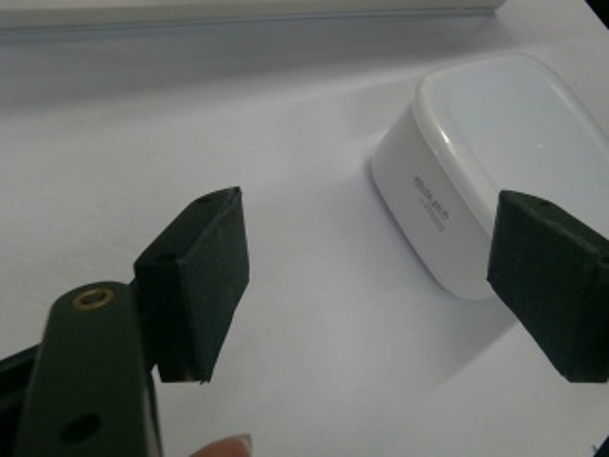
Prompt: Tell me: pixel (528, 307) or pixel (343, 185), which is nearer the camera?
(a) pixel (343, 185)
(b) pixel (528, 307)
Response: (b)

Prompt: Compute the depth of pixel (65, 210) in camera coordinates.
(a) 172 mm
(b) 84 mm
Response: (a)

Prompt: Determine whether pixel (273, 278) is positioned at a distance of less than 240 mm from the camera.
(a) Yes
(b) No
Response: (a)

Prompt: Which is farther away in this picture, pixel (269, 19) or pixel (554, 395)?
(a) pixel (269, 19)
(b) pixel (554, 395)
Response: (a)

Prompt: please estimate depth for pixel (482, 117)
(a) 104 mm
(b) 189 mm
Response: (b)

